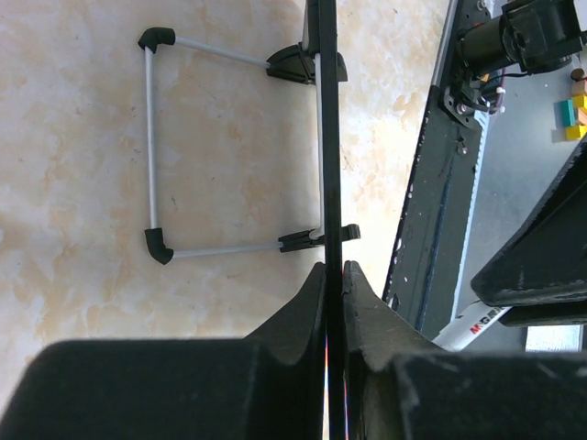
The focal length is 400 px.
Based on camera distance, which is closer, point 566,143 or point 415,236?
point 415,236

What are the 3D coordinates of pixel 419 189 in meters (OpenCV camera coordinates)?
(0.146, -0.036, 0.447)

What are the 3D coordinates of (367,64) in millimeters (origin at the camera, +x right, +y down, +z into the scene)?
(77, -162, 406)

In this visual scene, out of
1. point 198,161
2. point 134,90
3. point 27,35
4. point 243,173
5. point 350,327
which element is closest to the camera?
point 350,327

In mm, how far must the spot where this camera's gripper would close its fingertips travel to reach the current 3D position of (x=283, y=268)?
190

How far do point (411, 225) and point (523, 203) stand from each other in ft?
0.937

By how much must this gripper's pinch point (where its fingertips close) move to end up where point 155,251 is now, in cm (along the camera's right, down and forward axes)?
(-10.6, 0.2, 12.3)

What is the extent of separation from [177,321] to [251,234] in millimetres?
84

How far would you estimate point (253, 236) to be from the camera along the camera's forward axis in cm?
32.0

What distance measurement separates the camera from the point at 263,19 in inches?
13.17

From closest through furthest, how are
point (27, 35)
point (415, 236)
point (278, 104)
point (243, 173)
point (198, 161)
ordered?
point (27, 35)
point (198, 161)
point (243, 173)
point (278, 104)
point (415, 236)

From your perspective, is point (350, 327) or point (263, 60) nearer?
point (350, 327)

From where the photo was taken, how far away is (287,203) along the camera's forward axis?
1.115 feet

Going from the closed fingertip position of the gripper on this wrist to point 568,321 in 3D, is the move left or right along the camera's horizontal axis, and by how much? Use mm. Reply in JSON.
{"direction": "right", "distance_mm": 76}

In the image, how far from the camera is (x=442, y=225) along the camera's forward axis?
1.525 ft

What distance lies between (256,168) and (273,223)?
47 millimetres

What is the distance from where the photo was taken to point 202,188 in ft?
0.975

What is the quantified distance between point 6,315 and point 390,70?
393mm

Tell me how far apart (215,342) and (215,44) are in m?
0.314

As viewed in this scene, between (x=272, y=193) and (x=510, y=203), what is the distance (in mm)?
420

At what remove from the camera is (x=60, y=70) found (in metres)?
0.250

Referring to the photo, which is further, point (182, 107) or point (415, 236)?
point (415, 236)

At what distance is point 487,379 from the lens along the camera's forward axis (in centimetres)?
3.0

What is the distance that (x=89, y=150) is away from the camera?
257 millimetres

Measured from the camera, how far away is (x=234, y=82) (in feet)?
1.036

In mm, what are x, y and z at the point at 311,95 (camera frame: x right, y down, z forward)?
(17, -113, 361)

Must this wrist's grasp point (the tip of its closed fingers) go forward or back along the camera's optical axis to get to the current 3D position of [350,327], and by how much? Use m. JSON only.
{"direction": "back", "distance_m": 0.064}
